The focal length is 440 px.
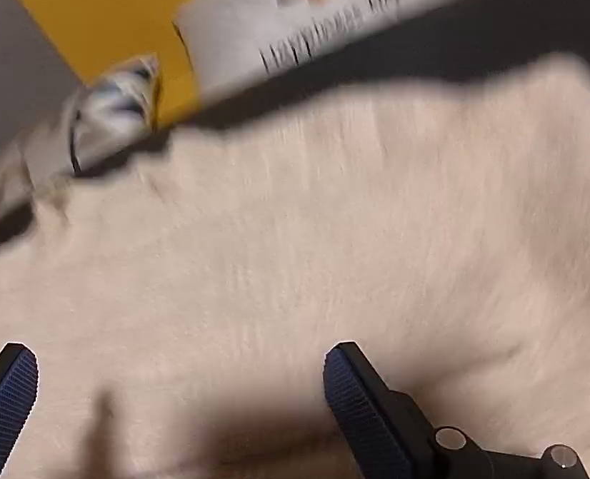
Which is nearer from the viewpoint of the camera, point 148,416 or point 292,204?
point 148,416

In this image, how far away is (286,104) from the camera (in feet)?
0.89

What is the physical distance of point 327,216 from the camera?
0.606 feet

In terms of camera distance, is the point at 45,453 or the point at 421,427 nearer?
the point at 421,427

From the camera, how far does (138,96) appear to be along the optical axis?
29.42 inches

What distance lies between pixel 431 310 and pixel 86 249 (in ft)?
0.64

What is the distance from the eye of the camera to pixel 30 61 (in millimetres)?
793

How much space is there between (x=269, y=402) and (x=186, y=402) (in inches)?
1.34

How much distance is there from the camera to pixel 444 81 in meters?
0.22

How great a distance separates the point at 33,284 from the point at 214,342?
0.495 feet

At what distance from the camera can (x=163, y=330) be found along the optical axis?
0.581ft

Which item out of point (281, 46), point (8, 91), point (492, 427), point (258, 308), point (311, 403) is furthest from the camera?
point (8, 91)

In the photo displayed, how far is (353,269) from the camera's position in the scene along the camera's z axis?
0.530 feet

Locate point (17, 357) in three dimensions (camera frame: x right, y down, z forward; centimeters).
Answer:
(-6.7, 3.0, 9.0)

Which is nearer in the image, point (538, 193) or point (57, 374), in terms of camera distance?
point (538, 193)

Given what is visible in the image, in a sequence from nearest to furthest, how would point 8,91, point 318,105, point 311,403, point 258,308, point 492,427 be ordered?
point 492,427 < point 311,403 < point 258,308 < point 318,105 < point 8,91

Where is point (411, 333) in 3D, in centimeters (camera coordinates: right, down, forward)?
(3.8, 2.9, 13.6)

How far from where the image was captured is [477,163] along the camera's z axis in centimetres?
16.2

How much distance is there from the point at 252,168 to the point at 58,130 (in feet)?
2.12

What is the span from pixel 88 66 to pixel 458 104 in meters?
0.87

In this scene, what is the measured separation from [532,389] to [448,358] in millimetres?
29

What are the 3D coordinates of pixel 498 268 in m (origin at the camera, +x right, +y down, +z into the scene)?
(0.069, 0.009, 0.135)

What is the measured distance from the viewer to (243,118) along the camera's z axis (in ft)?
0.90
